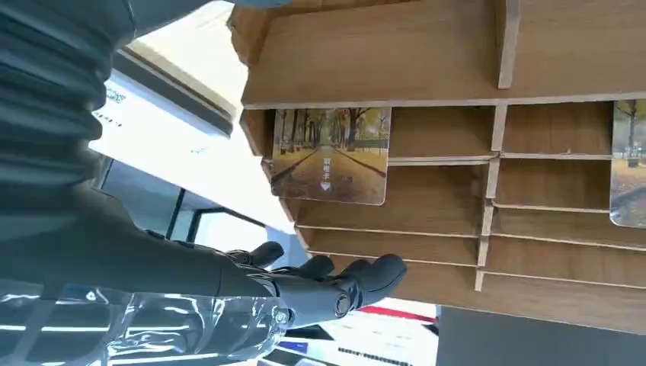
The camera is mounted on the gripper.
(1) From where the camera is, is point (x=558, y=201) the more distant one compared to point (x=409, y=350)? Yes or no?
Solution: No
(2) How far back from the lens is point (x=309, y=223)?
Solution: 7.8 inches
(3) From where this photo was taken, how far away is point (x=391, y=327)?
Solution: 257.0 inches
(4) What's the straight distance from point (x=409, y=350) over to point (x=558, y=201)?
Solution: 278.6 inches
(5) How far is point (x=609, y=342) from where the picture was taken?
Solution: 9.7 inches
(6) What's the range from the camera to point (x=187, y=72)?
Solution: 10.0 inches
